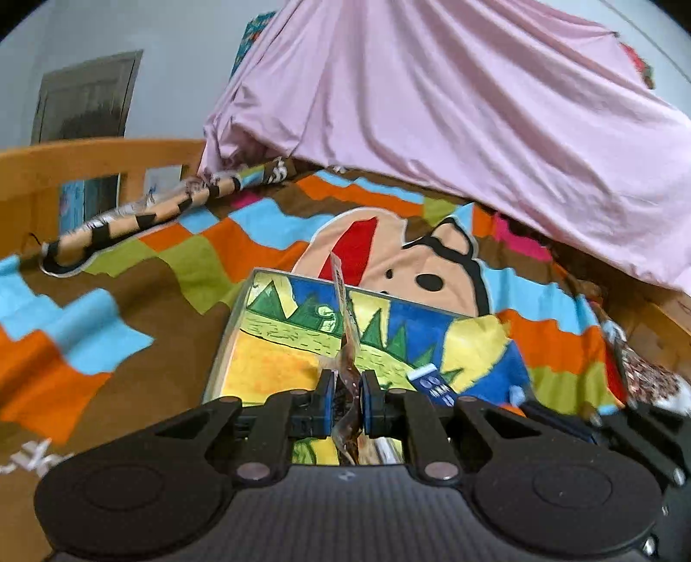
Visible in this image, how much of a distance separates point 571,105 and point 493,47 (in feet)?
0.74

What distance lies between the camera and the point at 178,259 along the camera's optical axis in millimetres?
275

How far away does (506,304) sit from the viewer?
45.5 cm

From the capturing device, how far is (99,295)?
18.5 centimetres

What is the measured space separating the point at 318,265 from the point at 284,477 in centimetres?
36.6

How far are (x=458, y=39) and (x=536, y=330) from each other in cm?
65.9

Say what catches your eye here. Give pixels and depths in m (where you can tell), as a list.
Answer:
- pink sheet (475, 108): 0.573 m
- patchwork blanket (130, 277): 0.218 m
- taped stick (143, 216): 0.326 m
- clear snack bag (346, 337)
- blue packet (432, 383): 0.339 m
- wooden bed rail (87, 160)

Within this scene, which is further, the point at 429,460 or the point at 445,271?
the point at 445,271

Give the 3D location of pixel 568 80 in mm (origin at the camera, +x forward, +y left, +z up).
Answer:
(458, -493, 492)

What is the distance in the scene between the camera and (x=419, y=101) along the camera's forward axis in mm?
615

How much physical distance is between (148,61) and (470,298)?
1.35 metres

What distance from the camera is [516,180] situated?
55.5cm

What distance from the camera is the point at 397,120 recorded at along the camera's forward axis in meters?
0.63

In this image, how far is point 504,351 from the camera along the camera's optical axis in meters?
0.39

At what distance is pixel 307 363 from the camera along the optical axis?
31.8cm

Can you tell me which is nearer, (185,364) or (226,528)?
(226,528)

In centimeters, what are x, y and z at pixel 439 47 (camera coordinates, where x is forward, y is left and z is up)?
(56.4, -21.6, 60.1)

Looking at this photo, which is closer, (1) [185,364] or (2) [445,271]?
(1) [185,364]
